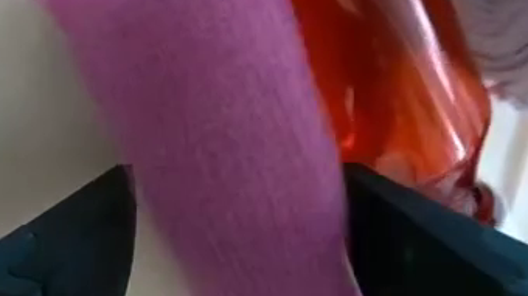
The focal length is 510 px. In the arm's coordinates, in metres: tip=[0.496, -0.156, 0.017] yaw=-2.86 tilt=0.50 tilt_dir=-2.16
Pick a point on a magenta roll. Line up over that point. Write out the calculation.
Magenta roll: pixel (230, 126)
Going straight down, the gripper lands at: (242, 187)
Error right in the picture ~ -0.014 m
Error up in the picture ~ 0.016 m
Picture right, in the arm's axes = (cos(yaw), sin(yaw)) = (cos(-2.86), sin(-2.86)) = (-0.961, -0.278)
Picture up, in the arm's axes = (-sin(yaw), cos(yaw)) = (0.278, -0.961)
Move = error right * picture right + error up * picture up = -0.014 * (-0.961, -0.278) + 0.016 * (0.278, -0.961) = (0.018, -0.011) m
Goal = tip + move = (0.496, -0.156) + (0.018, -0.011) = (0.514, -0.167) m
Distance to move = sqrt(0.018**2 + (-0.011)**2) = 0.021 m
Lined up to begin with (within 0.02 m)? 0.021 >= 0.02, so no
